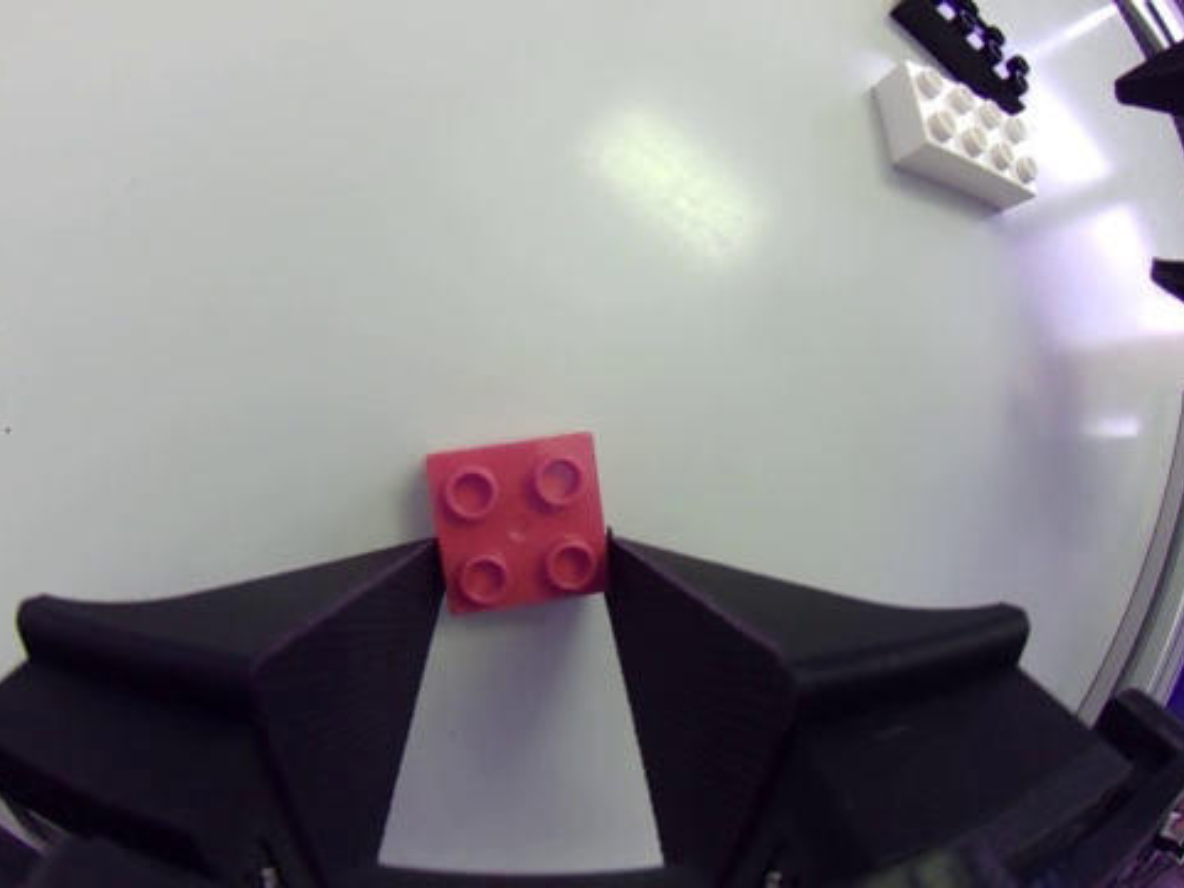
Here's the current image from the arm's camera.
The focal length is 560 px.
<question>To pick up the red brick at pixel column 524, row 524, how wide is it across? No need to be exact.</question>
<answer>about 3 centimeters</answer>
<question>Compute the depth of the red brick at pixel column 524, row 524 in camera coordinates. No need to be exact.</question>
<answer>about 10 centimeters</answer>
